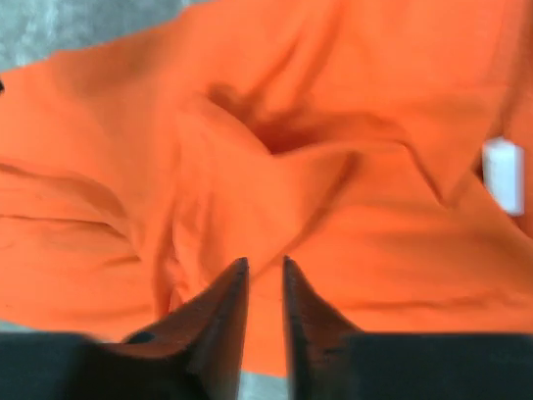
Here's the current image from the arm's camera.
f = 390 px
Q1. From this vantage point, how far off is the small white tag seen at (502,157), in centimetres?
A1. around 14.0 cm

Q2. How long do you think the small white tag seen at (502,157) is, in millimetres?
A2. around 27 mm

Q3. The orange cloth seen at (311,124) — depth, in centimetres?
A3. around 17.4 cm

